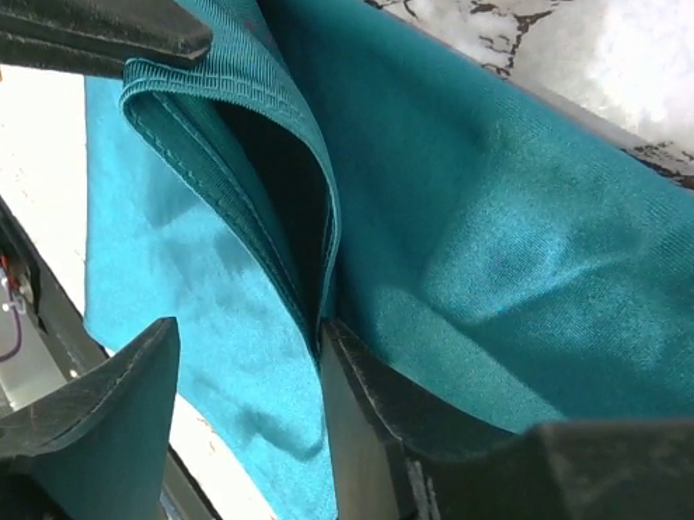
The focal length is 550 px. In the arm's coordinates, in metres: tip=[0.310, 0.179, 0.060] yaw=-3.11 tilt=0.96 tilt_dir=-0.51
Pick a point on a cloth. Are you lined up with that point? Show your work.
Cloth: pixel (248, 150)
Where the gripper would land, going straight down: (354, 283)
Error right in the image ≈ 0.001 m
Error up in the image ≈ 0.049 m
Image right, in the arm's axes = (cos(yaw), sin(yaw)) = (cos(-3.11), sin(-3.11)) = (-1.000, -0.032)
Image up, in the arm's axes = (-sin(yaw), cos(yaw)) = (0.032, -1.000)
Move = error right × image right + error up × image up = 0.001 × (-1.000, -0.032) + 0.049 × (0.032, -1.000) = (0.001, -0.049) m
New position = tip + move = (0.310, 0.179) + (0.001, -0.049) = (0.311, 0.130) m
Distance to move = √(0.001² + (-0.049)²) = 0.049 m
Lined up (within 0.02 m)? 0.049 ≥ 0.02, so no
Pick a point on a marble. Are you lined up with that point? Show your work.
Marble: pixel (592, 10)
Where the gripper would land, going straight down: (354, 283)
Error right in the image ≈ 0.054 m
Error up in the image ≈ 0.078 m
Image right, in the arm's axes = (cos(yaw), sin(yaw)) = (cos(-3.11), sin(-3.11)) = (-1.000, -0.032)
Image up, in the arm's axes = (-sin(yaw), cos(yaw)) = (0.032, -1.000)
Move = error right × image right + error up × image up = 0.054 × (-1.000, -0.032) + 0.078 × (0.032, -1.000) = (-0.052, -0.080) m
New position = tip + move = (0.310, 0.179) + (-0.052, -0.080) = (0.258, 0.099) m
Distance to move = √((-0.052)² + (-0.080)²) = 0.095 m
Lined up (within 0.02 m)? 0.095 ≥ 0.02, so no
